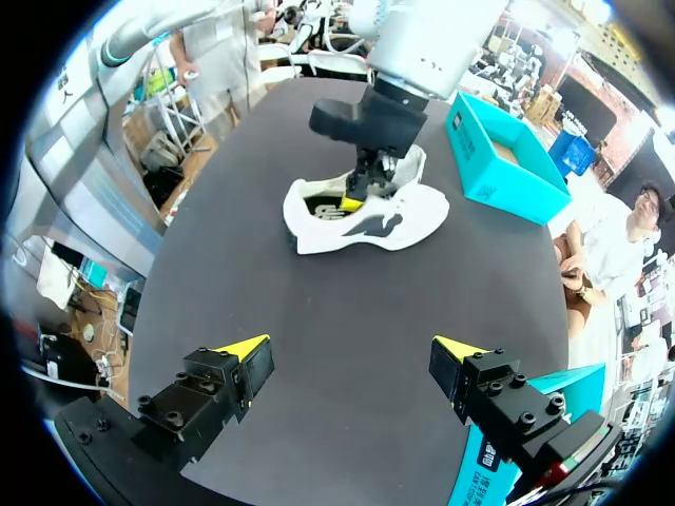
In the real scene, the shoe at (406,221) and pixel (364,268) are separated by 10.3 centimetres, point to point.
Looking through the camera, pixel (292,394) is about 27.0 centimetres away.
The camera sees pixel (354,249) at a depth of 37.5 centimetres.
